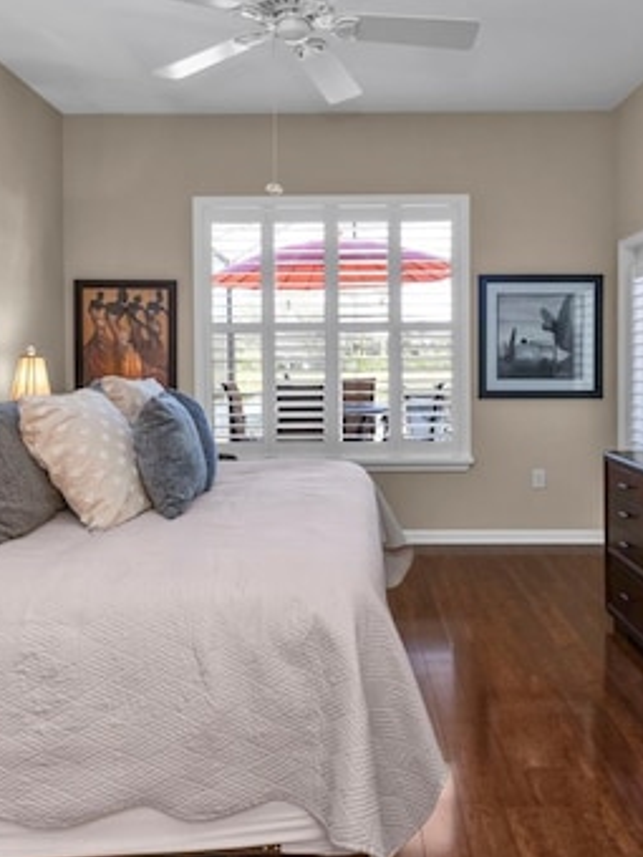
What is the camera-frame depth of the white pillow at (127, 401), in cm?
280.5
